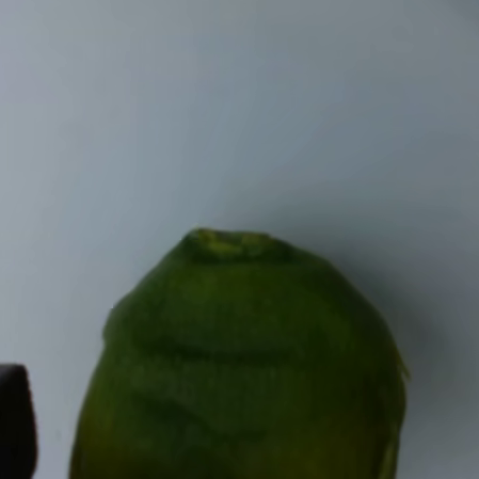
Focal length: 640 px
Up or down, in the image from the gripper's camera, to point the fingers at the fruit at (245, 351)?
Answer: As shown by the wrist cam, the gripper reaches the fruit at (245, 351) in aim by moving up.
